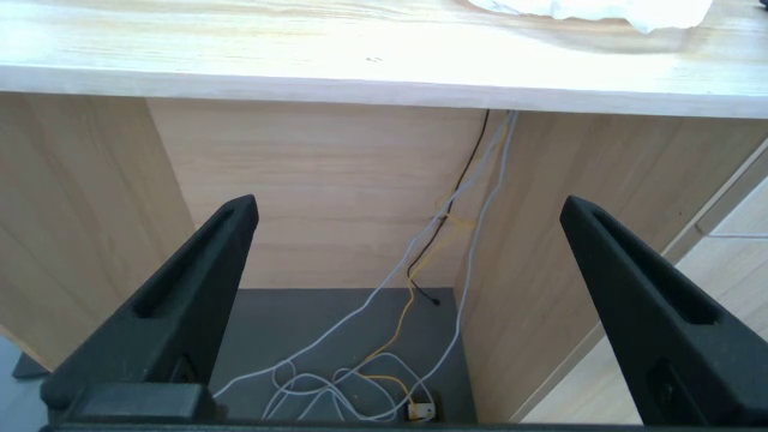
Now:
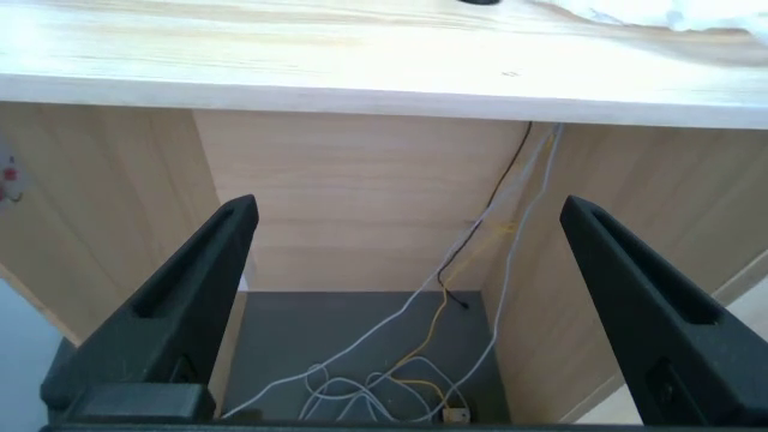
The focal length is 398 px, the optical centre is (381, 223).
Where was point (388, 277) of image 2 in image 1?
[357, 274]
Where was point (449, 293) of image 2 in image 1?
[419, 290]
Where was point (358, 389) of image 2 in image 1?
[324, 384]
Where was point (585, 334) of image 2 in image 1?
[535, 326]
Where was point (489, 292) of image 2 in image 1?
[458, 288]
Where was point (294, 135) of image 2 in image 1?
[251, 130]
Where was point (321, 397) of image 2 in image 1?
[287, 393]
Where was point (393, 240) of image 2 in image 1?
[359, 236]
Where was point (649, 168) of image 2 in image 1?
[586, 160]
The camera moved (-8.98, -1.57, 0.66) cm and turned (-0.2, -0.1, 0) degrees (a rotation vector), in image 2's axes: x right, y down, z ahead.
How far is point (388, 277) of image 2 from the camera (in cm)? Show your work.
Match in image 1: (357, 274)
Lens distortion: small
Without the rotation = (357, 274) rotated by (0.2, 0.1, 0) degrees = (358, 273)
Parallax in x = 358 - 388 = -30 px
Pixels from centre = 358 - 381 = -23 px
Depth = (focal length × move right - pixels from centre × move ahead) / parallax = (398 × (-8.98) - (-23) × 0.66) / (-30) = (-3574.04 - (-15.18)) / (-30) = -3558.86 / (-30) = 118.6 cm
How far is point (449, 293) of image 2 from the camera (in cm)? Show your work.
Match in image 1: (419, 290)
Lens distortion: small
Without the rotation = (419, 290) rotated by (0.2, 0.1, 0) degrees = (420, 289)
Parallax in x = 420 - 449 = -29 px
Pixels from centre = 420 - 381 = 39 px
Depth = (focal length × move right - pixels from centre × move ahead) / parallax = (398 × (-8.98) - 39 × 0.66) / (-29) = (-3574.04 - 25.74) / (-29) = -3599.78 / (-29) = 124.1 cm
